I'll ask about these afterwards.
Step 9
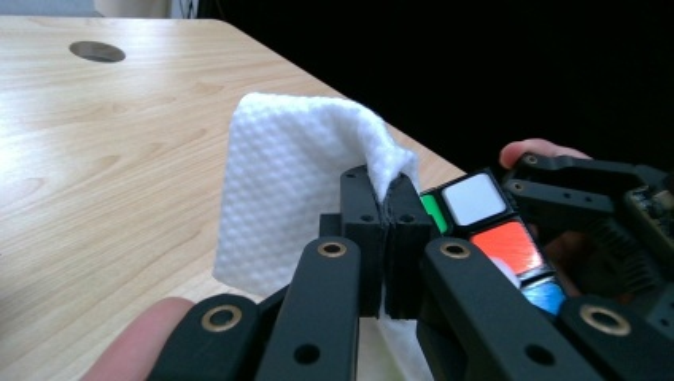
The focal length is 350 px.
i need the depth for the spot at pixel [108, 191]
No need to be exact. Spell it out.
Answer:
Twenty-four centimetres
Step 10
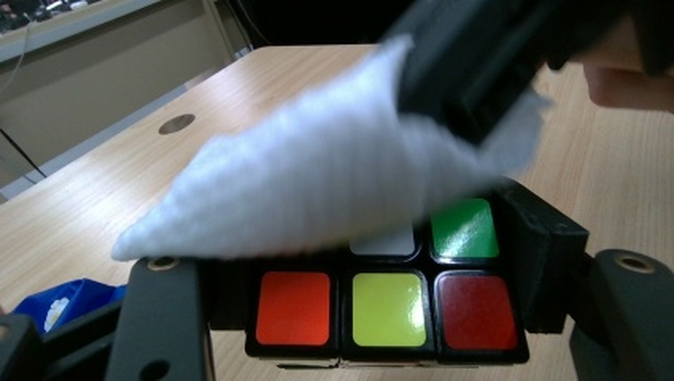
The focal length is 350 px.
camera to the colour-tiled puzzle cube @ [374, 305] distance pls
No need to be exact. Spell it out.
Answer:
Eight centimetres
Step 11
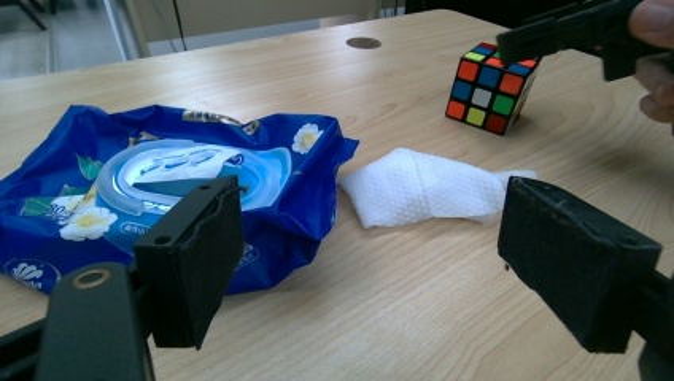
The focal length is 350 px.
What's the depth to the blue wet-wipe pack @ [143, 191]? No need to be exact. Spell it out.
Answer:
Nineteen centimetres
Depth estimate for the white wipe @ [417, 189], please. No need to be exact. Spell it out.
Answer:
Twenty-two centimetres
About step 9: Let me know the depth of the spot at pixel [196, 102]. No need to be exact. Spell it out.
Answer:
Thirty-six centimetres
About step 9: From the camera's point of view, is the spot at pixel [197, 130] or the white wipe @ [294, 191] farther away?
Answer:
The spot at pixel [197, 130]
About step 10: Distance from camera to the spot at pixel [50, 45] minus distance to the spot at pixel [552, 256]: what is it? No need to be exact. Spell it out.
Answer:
One hundred seventeen centimetres
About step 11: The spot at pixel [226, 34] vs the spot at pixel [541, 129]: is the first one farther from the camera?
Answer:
Yes
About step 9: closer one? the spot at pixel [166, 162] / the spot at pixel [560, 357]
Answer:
The spot at pixel [560, 357]
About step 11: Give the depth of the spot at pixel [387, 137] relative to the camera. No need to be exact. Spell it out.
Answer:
Thirty centimetres
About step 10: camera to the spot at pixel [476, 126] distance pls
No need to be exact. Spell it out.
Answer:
Six centimetres
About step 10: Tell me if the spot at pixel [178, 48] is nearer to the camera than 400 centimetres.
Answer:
Yes
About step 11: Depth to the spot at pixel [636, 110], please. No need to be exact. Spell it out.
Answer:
Thirty-five centimetres
